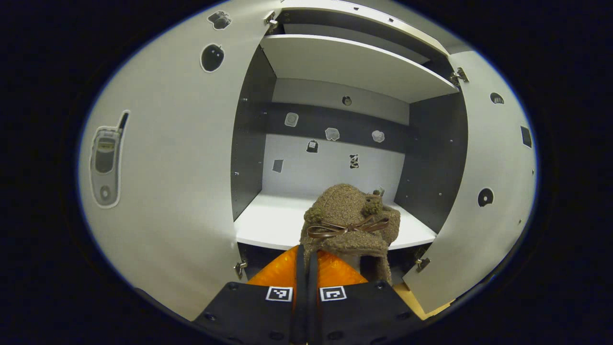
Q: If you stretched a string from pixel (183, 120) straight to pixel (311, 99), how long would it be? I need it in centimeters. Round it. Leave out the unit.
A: 42
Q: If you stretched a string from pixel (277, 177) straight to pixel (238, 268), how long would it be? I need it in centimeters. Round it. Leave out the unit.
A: 35
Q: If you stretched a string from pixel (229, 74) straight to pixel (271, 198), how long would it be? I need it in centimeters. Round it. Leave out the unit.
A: 41
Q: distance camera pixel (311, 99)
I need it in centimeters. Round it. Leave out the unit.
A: 43
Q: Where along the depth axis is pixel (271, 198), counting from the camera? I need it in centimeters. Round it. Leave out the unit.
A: 48
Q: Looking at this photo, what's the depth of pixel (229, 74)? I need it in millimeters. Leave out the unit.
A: 141
